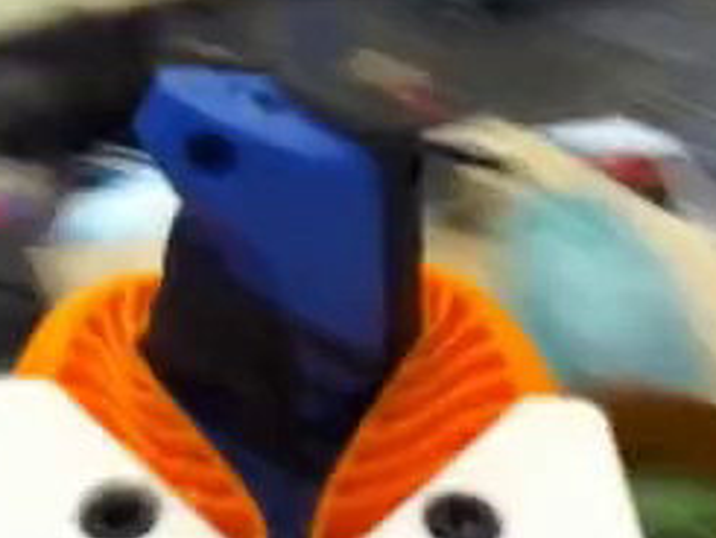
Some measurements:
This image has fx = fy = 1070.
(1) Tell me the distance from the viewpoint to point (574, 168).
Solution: Maybe 0.991 m.
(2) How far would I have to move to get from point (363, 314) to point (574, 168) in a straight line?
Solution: roughly 0.864 m
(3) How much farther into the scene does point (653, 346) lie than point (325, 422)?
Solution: Point (653, 346) is 0.500 m farther back.
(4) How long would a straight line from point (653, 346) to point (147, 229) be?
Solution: roughly 0.493 m
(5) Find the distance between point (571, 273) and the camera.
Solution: It's roughly 0.709 m from the lens.
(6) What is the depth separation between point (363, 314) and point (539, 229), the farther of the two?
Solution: I'd say 0.601 m.
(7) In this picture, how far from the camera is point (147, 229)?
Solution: The depth is 0.977 m.
